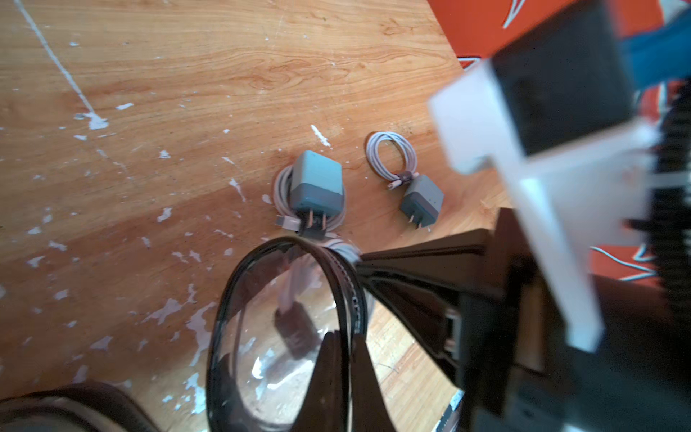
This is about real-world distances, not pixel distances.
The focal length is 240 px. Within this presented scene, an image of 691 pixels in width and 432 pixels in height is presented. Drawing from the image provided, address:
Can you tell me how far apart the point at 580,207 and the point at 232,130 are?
23.4 centimetres

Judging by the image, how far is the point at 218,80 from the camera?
22.2 cm

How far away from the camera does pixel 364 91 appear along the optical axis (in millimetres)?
316

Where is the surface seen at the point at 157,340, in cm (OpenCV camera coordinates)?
(-12.2, 7.8, 15.3)

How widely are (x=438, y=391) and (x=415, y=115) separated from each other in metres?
0.321

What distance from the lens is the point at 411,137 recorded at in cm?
33.6

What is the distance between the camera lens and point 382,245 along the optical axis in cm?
26.0

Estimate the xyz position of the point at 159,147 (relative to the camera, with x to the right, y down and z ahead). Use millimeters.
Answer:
(-145, -44, 184)

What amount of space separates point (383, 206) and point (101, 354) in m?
0.242

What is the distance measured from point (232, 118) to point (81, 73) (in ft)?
0.325

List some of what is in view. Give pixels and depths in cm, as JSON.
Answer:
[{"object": "cube", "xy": [421, 200], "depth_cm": 27.2}]

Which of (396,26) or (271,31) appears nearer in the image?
(271,31)

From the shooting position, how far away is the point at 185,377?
0.155m

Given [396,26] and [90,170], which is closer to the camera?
[90,170]

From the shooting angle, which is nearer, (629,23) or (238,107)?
(238,107)

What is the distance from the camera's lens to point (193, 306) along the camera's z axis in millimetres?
167

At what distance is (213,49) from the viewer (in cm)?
22.9

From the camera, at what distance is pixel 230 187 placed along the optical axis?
20.2cm
